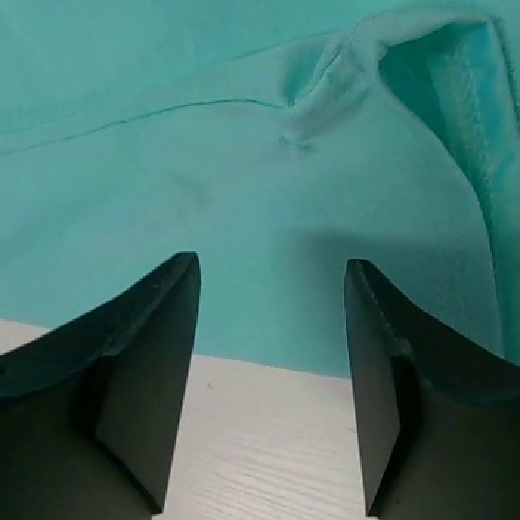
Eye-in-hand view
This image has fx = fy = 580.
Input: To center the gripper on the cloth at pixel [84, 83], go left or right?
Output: left
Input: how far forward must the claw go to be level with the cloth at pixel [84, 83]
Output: 97 mm
